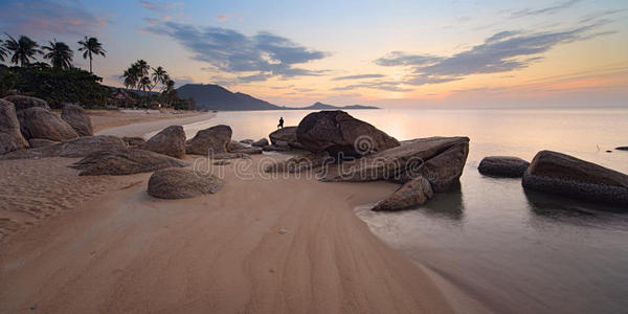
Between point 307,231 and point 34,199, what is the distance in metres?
5.58

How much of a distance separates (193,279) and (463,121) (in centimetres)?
6588

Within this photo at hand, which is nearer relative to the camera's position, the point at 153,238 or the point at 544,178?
the point at 153,238

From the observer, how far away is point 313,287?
2859 millimetres

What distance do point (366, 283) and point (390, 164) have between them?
567 centimetres

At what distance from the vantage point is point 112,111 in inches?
1875

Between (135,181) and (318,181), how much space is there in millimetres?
5094

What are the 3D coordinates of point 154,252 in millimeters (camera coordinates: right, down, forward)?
(-2128, 1277, 3373)

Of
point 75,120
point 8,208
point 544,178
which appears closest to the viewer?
point 8,208

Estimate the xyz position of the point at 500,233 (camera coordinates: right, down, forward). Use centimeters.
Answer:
(375, 155, 508)

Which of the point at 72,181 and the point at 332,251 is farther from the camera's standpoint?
the point at 72,181

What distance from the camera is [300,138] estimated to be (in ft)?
35.2

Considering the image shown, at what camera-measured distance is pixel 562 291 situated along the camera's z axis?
3.27 m

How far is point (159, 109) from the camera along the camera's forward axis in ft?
259

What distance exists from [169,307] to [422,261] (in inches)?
131

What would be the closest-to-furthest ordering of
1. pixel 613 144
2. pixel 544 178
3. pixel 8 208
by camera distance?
pixel 8 208 < pixel 544 178 < pixel 613 144

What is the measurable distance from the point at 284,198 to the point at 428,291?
3.83 metres

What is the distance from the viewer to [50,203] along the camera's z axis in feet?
16.3

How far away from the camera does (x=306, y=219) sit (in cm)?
490

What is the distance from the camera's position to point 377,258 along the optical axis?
3.67 meters

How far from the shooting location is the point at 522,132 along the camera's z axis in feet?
107

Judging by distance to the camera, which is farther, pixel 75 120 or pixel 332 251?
pixel 75 120

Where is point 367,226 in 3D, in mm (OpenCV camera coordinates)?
(1058, 1366, 4965)
